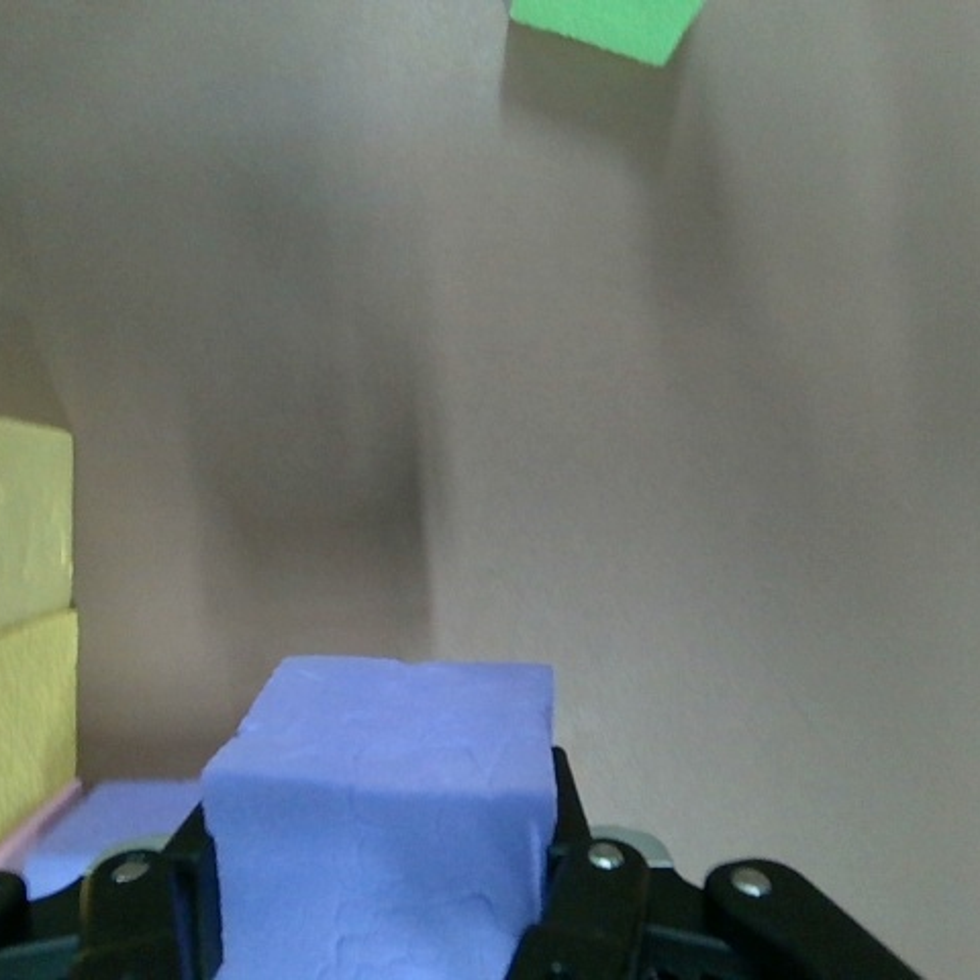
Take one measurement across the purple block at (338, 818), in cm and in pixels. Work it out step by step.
Real size: about 5.4 cm
Edges: (207, 818), (554, 818)
Apparent size = 554 - 207 = 347 px
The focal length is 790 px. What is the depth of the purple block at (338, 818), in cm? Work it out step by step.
Depth = focal length * real size / apparent size = 790 * 5.4 / 347 = 12.3 cm
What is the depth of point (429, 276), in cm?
28.4
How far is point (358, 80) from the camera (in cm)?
28.3
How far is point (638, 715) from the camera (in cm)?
28.8
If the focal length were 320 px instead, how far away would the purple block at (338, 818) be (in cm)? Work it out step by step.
Depth = focal length * real size / apparent size = 320 * 5.4 / 347 = 5.0 cm
